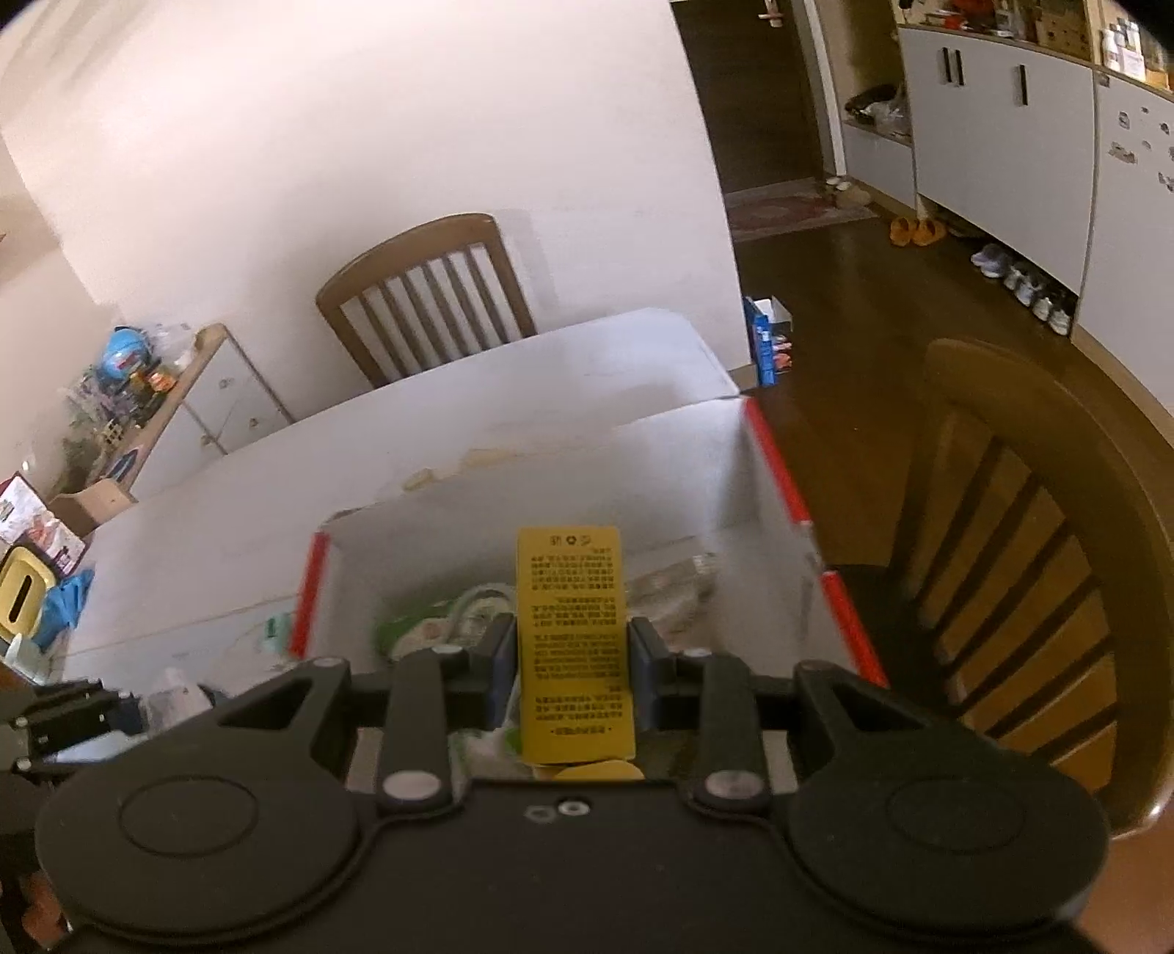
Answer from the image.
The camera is 12.2 inches above the table.
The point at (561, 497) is 2.9 inches above the table.
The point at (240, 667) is 0.0 inches above the table.
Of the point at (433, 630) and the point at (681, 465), the point at (433, 630) is lower.
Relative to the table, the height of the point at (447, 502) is 3.8 inches.
